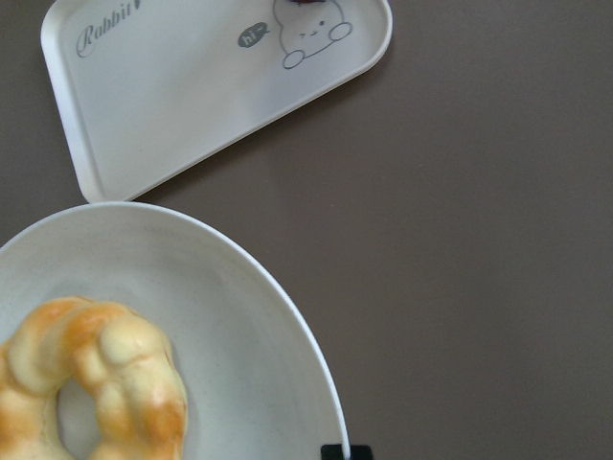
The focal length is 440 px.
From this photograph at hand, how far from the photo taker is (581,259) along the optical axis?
0.259 m

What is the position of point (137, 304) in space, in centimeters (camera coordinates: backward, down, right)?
(-19.8, 3.4, -7.6)

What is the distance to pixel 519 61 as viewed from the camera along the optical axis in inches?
10.94

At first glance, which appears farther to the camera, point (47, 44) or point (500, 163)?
point (47, 44)

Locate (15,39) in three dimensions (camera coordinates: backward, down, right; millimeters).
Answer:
(-459, -197, -305)

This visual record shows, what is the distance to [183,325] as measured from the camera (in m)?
0.195

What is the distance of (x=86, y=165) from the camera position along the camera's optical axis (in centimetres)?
40.7

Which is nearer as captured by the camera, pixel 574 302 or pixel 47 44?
pixel 574 302

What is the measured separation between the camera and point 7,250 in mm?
196

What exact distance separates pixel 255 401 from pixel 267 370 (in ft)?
0.049

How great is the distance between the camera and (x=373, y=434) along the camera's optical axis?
296mm

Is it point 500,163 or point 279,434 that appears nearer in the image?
point 279,434

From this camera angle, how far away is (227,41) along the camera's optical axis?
0.359 m

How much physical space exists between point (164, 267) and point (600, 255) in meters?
0.240

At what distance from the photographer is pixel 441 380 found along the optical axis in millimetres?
282

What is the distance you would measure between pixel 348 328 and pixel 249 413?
0.431 feet

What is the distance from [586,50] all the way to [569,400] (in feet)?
0.680

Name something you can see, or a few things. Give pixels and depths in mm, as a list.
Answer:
- donut (114, 375): 175 mm
- tray (192, 97): 368 mm
- plate (220, 316): 191 mm
